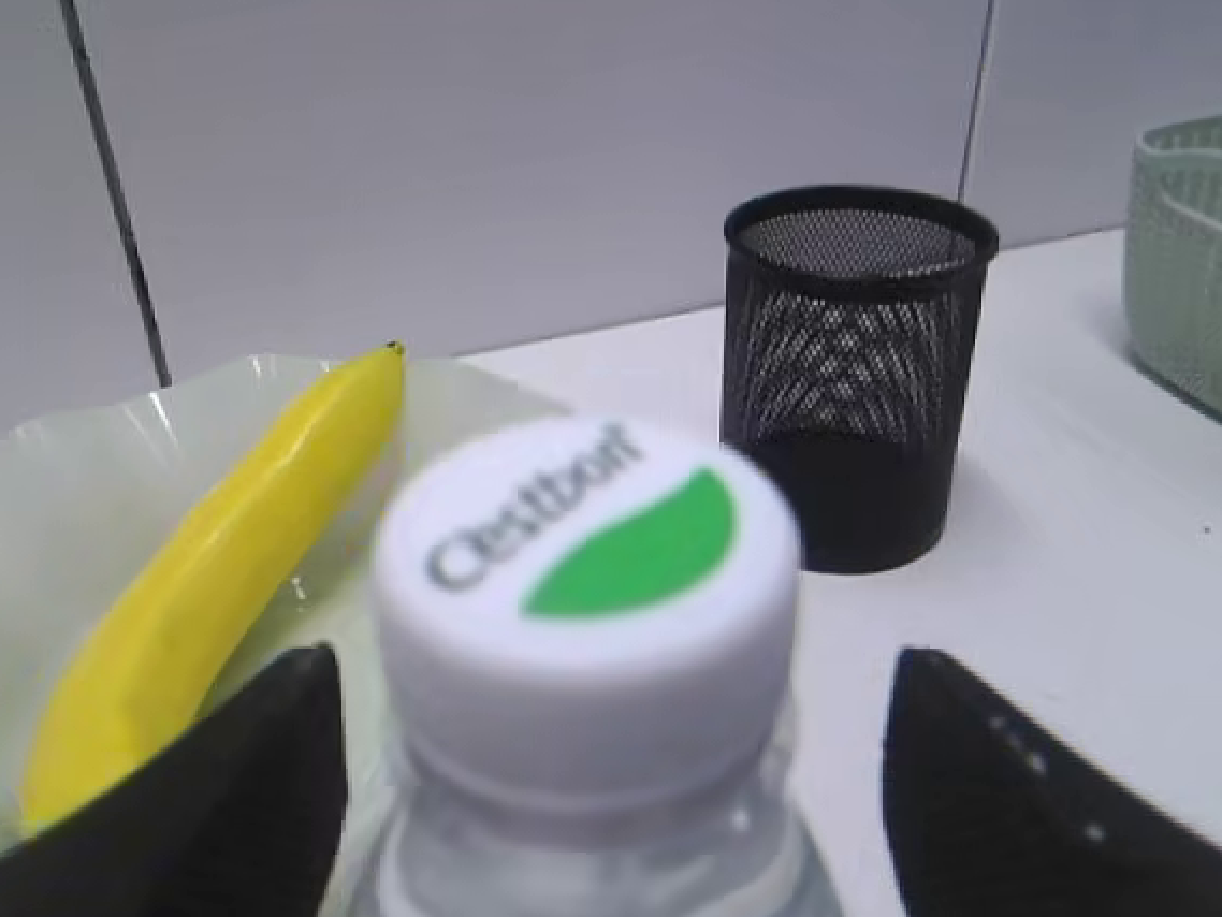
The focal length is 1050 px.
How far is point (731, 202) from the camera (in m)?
0.497
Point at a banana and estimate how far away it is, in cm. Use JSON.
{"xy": [136, 686], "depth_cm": 25.7}
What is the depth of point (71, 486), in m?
0.324
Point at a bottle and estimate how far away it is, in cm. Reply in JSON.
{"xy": [583, 578], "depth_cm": 7.5}
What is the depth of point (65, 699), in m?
0.253
